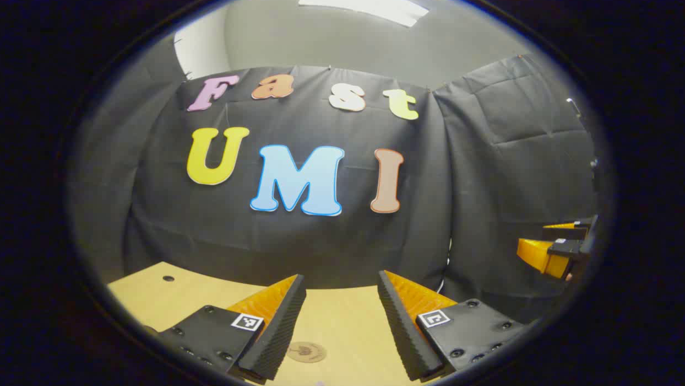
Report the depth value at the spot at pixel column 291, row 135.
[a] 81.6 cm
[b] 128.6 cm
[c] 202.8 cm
a
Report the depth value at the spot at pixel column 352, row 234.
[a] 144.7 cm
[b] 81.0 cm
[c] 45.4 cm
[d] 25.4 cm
b
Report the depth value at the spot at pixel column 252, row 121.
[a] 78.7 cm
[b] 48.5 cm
a
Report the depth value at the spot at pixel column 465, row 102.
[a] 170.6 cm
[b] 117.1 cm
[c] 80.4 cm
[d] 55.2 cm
c
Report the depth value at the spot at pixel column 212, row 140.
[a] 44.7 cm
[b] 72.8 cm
b
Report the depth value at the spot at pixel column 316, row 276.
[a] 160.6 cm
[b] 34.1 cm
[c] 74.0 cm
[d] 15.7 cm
c
